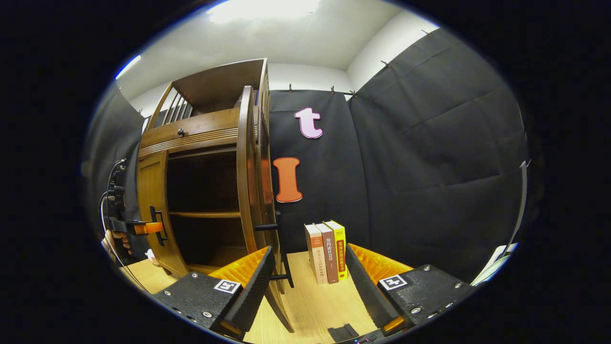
> Which is the more distant of pixel column 235, row 214 and the black cloth wall at column 430, row 166?
the black cloth wall at column 430, row 166
> Please determine how far apart the black cloth wall at column 430, row 166 and pixel column 231, row 102 are. I need it in centimetres.
about 130.2 centimetres
> Is pixel column 319, row 188 at a shallower depth than pixel column 331, row 94?
yes
> please estimate depth for pixel column 361, row 161
I need it in centimetres.
about 110.2 centimetres
